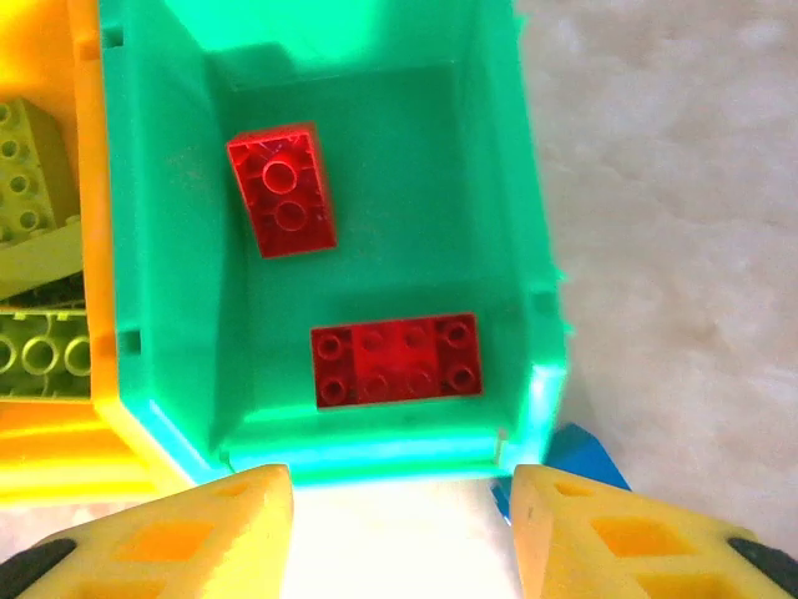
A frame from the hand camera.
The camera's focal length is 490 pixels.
The end effector reaches the red lego at x=278, y=167 with its fingertips after moving 0.047 metres left, 0.038 metres up and 0.126 metres forward.
The horizontal offset in the image from the tool tip to the orange-yellow bin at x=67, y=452 is 0.121 metres left.
Distance from the fingertips to the studs-up blue brick at x=577, y=454: 0.100 metres.
Measured from the camera, the orange-yellow bin is 0.176 metres away.
